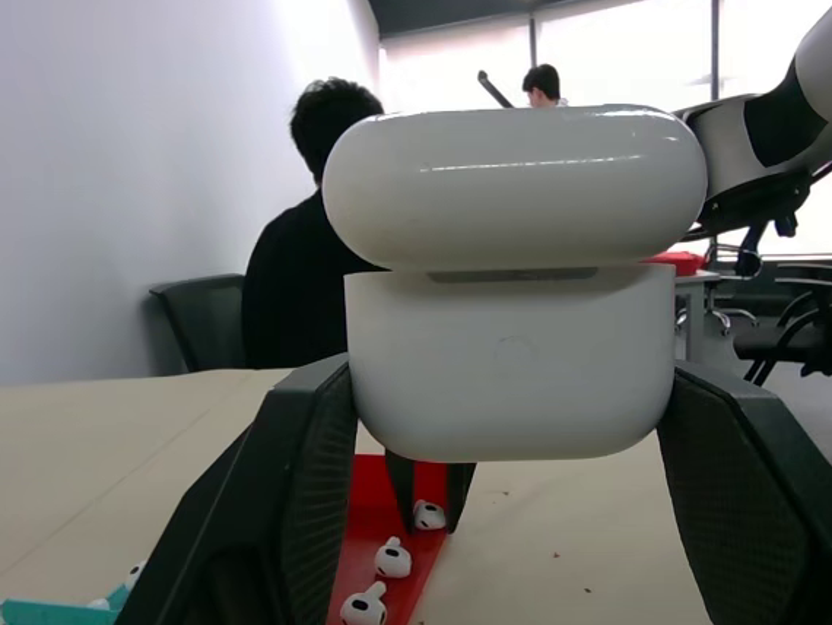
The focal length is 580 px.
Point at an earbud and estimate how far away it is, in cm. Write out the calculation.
Location: (361, 612)
Edge pixels: (342, 608), (386, 608)
Apparent size = 386 - 342 = 44 px
Physical size ~ 2.0 cm
Distance = focal length * physical size / apparent size = 580 * 2.0 / 44 = 26.4 cm
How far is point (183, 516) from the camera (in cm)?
6.3
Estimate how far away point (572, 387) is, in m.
0.08
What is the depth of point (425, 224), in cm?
7.5
